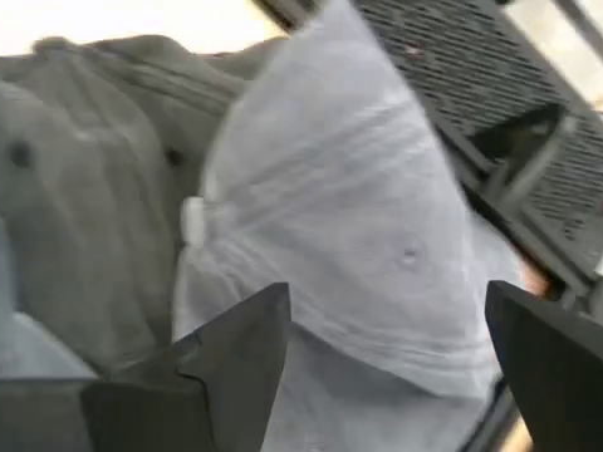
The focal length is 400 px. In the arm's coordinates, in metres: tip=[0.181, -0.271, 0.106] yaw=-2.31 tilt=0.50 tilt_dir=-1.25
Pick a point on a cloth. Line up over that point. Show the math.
Cloth: at (328, 211)
Where the gripper would land: (354, 287)
Offset right in the image: about -0.010 m
Offset up in the image: about 0.026 m
Image right, in the arm's axes = (cos(yaw), sin(yaw)) = (cos(-2.31), sin(-2.31)) = (-0.674, -0.739)
Image up, in the arm's axes = (-sin(yaw), cos(yaw)) = (0.739, -0.674)
Move = offset right * image right + offset up * image up = -0.010 * (-0.674, -0.739) + 0.026 * (0.739, -0.674) = (0.026, -0.010) m
Target = tip + move = (0.181, -0.271) + (0.026, -0.010) = (0.207, -0.281) m
Length of the move = sqrt(0.026^2 + (-0.010)^2) = 0.028 m
Already lined up (within 0.02 m)? 0.028 >= 0.02, so no
